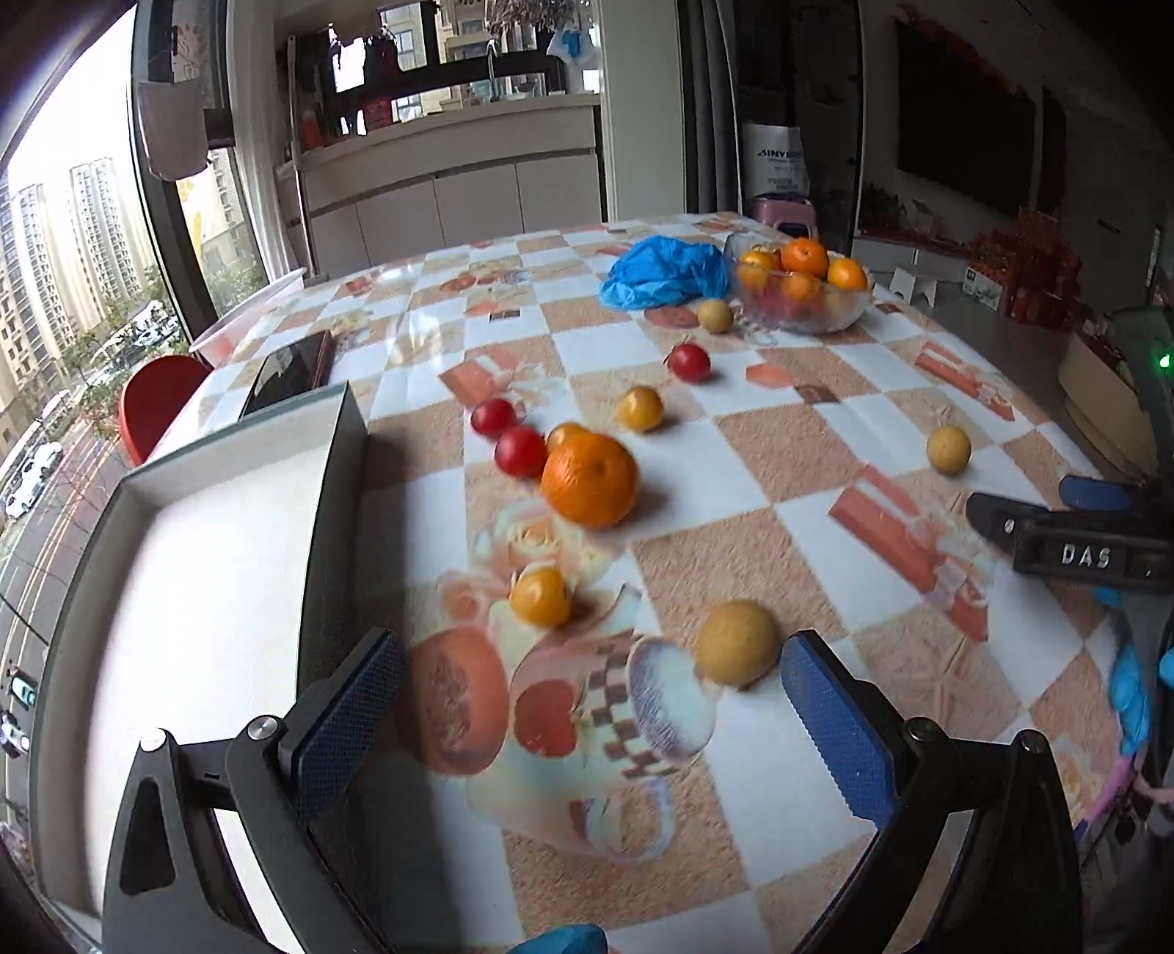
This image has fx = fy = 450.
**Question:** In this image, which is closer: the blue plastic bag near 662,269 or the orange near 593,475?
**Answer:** the orange

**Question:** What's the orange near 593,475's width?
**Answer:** about 3.6 centimetres

